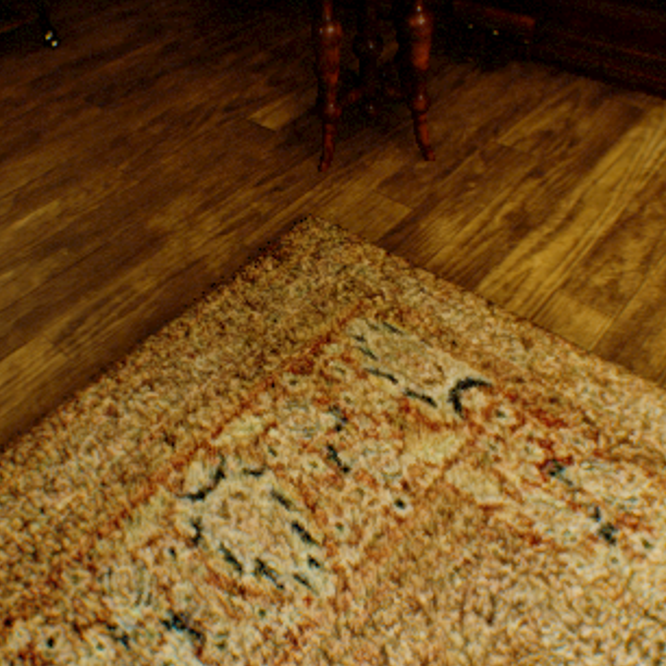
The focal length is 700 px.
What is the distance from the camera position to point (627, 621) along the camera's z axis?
3.95 ft

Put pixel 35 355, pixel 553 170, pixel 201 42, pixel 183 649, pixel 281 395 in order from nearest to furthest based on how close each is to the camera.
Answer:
pixel 183 649, pixel 281 395, pixel 35 355, pixel 553 170, pixel 201 42

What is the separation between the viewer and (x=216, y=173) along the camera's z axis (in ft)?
7.09

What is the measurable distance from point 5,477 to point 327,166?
1246 millimetres

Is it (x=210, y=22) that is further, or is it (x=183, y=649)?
(x=210, y=22)

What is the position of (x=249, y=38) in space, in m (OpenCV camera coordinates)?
(-0.35, -1.25, 2.79)

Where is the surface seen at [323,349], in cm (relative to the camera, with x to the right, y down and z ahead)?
(-2, 3, 161)

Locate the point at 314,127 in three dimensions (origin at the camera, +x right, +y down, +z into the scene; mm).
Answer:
(-64, -711, 2305)

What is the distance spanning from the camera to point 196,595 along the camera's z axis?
1.27 metres

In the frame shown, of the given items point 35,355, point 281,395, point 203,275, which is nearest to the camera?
point 281,395

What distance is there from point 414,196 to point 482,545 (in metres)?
1.07

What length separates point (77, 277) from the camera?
73.9 inches

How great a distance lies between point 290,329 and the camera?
166cm

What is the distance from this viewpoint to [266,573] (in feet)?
4.18

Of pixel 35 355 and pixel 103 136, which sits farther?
pixel 103 136

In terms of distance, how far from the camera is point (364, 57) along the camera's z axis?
2001mm

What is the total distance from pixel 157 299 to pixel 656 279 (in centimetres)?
126

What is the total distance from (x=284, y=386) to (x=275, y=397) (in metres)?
0.03

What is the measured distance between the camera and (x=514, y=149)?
2153 mm

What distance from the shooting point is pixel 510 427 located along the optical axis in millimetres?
1441

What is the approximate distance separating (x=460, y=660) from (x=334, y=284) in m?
0.89

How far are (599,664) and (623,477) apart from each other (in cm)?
34

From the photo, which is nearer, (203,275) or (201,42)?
(203,275)
